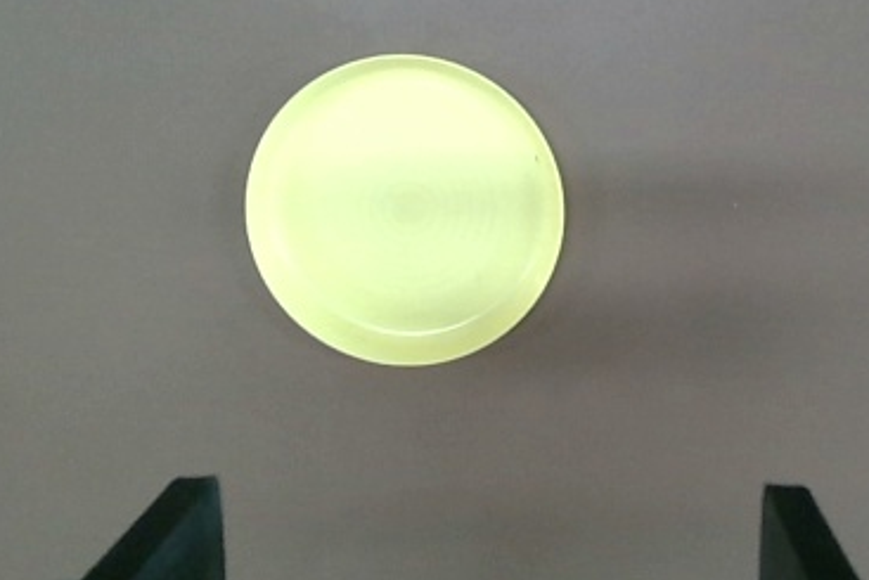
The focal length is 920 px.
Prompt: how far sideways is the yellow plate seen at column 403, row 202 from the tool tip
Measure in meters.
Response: 0.079 meters left

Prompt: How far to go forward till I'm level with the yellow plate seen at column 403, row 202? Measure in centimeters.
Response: 38.7 centimeters

